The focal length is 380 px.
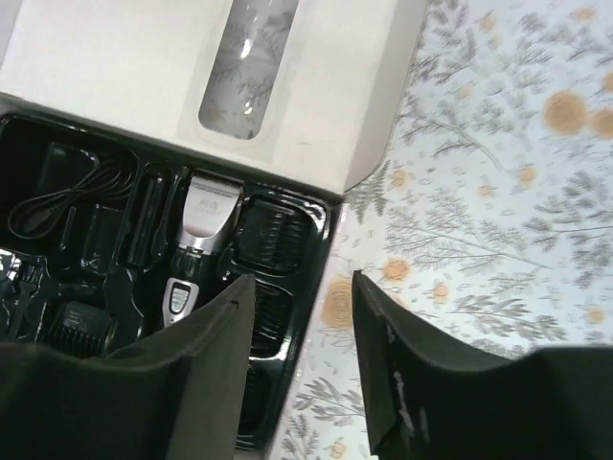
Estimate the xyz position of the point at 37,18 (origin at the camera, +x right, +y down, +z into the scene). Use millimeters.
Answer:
(-190, -152, 264)

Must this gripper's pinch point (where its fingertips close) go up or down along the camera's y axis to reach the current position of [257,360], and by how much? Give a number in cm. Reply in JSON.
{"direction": "down", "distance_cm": 7.5}

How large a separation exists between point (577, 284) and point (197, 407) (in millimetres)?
375

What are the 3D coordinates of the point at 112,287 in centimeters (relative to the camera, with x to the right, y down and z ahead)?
(-14.3, 3.9, 27.5)

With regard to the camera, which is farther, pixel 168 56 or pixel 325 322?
pixel 325 322

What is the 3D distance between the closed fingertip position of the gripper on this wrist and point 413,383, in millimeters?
85

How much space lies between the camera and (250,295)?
137 millimetres

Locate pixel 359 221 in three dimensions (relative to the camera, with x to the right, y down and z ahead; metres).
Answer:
(0.046, -0.011, 0.332)

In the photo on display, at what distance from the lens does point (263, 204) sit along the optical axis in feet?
0.92

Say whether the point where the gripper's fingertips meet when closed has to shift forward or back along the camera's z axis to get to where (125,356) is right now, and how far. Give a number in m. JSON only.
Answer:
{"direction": "back", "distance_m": 0.078}

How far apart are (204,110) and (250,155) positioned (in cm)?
4.6

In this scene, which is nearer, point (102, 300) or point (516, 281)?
point (102, 300)

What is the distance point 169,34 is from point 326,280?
8.27 inches

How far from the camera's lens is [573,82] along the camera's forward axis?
1.106ft

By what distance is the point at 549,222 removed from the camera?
1.105 ft

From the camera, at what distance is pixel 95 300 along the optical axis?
0.28 meters

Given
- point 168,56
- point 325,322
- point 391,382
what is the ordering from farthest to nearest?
point 325,322 > point 168,56 > point 391,382

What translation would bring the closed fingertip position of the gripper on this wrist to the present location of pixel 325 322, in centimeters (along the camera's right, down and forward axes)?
(1.7, 5.9, 18.2)

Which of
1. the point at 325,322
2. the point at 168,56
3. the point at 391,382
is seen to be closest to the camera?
the point at 391,382

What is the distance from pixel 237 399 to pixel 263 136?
197 mm

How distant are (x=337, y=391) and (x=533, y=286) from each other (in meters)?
0.20

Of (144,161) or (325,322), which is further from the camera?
(325,322)

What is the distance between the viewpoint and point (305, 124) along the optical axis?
0.27 metres

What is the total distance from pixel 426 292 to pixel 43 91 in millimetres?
338

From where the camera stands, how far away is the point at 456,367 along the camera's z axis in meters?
0.06

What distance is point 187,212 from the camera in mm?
286

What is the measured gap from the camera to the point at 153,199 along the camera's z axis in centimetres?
28.0
